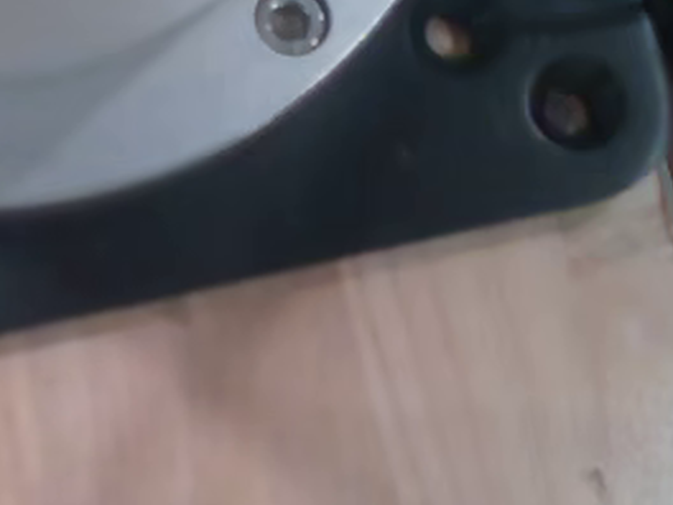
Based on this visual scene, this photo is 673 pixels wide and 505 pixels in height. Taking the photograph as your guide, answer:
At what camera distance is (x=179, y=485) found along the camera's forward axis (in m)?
0.19

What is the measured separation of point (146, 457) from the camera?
0.19 m

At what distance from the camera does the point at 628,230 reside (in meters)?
0.20

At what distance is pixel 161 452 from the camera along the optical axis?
189 mm

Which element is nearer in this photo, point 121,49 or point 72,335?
point 121,49

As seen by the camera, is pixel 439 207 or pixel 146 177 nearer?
pixel 146 177

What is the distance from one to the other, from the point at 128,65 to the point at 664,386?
0.311 feet

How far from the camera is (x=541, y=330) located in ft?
0.65

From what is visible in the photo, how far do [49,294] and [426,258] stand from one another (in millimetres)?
51

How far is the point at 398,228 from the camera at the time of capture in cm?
19.3

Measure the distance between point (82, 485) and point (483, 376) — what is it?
51 mm

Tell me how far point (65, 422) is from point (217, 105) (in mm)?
46

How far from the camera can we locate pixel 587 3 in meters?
0.20

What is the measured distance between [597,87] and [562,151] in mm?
10

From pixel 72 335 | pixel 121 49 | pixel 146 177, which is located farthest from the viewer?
pixel 72 335

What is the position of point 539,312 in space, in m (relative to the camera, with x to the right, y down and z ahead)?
(0.025, 0.007, 0.199)

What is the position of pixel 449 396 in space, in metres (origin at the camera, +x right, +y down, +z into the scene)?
(0.014, 0.018, 0.196)

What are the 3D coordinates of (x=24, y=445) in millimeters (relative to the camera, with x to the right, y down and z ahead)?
(-38, 23, 186)

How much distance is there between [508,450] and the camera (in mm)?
196

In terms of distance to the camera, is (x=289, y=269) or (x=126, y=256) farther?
(x=289, y=269)

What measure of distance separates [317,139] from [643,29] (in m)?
0.05

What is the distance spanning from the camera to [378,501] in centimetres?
19.3

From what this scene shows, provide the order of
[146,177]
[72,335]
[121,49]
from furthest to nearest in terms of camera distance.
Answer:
[72,335] → [146,177] → [121,49]
